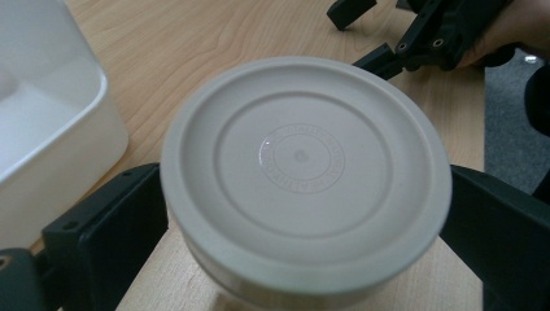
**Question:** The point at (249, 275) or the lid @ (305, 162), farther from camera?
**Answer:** lid @ (305, 162)

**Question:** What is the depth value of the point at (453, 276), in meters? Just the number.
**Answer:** 0.139

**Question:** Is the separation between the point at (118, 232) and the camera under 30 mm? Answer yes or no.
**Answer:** no

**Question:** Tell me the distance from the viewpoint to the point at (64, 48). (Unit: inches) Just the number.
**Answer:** 5.7

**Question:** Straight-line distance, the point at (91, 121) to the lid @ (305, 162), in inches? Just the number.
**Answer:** 4.4

